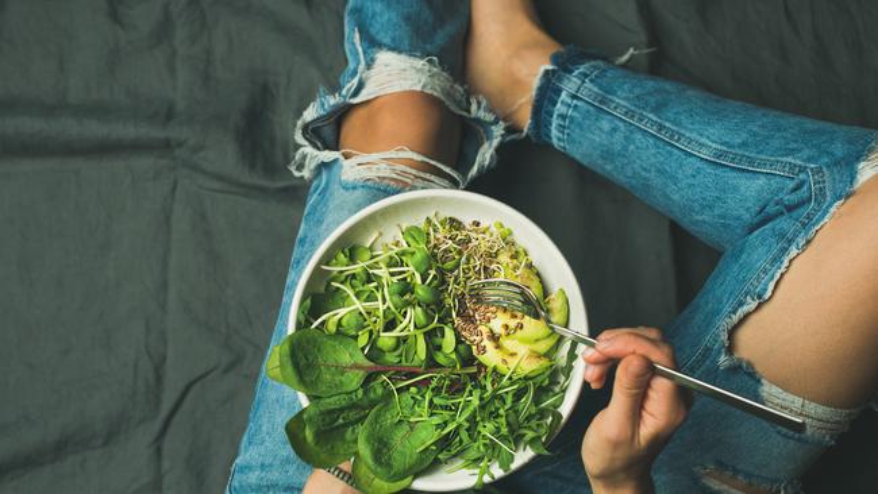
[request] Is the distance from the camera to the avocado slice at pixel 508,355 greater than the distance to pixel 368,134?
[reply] no
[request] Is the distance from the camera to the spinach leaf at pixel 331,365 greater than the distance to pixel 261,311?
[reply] no
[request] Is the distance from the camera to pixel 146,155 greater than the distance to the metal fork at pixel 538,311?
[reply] yes
